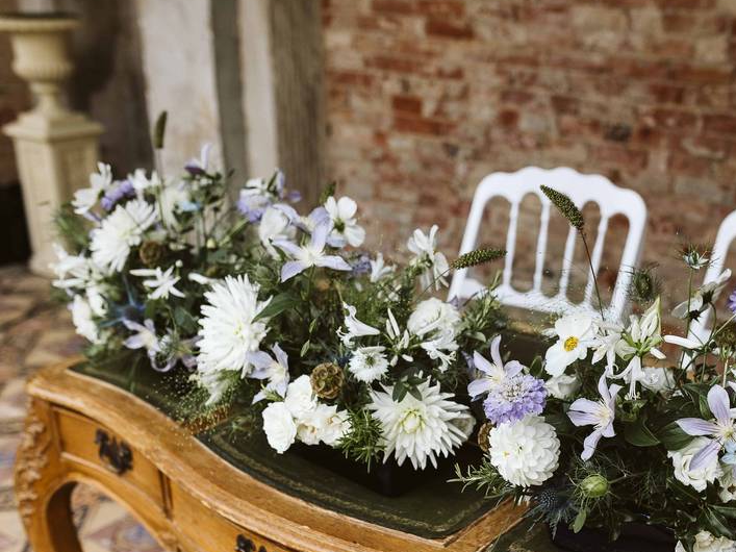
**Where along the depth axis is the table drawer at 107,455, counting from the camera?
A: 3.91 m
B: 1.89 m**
B

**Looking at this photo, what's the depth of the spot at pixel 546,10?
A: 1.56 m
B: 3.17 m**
B

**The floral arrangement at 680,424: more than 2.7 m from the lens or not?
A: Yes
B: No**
B

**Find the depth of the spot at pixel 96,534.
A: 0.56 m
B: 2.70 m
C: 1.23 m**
B

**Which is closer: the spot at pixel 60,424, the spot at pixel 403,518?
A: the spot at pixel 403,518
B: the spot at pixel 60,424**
A

